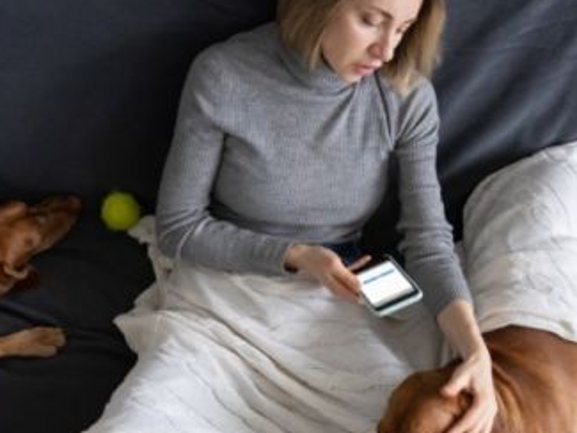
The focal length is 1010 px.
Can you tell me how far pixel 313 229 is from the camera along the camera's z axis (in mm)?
1794

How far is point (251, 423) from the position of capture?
1.64 m

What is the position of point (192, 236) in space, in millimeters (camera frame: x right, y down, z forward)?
(-164, 36, 1736)

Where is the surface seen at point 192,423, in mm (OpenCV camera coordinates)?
(-155, 334, 1617)

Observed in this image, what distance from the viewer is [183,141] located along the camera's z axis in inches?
66.2

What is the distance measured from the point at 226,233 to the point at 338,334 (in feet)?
0.85

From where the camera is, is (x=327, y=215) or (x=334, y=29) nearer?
(x=334, y=29)

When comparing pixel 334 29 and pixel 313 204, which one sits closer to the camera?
pixel 334 29

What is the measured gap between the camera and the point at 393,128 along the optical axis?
1.69 metres

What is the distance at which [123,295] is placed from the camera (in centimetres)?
196

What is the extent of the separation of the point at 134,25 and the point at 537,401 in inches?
36.0

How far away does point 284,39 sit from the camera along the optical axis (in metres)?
1.57

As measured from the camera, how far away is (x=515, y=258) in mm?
1741

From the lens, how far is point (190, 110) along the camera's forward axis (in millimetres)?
1654

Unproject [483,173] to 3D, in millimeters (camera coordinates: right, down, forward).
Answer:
(372, -82, 1922)

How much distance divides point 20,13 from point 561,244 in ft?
3.27

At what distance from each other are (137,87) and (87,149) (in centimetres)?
19

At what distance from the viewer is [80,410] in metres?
1.82

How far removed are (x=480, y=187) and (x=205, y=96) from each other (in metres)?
0.57

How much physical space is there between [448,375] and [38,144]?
2.98 feet

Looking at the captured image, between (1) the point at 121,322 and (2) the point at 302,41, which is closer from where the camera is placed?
(2) the point at 302,41
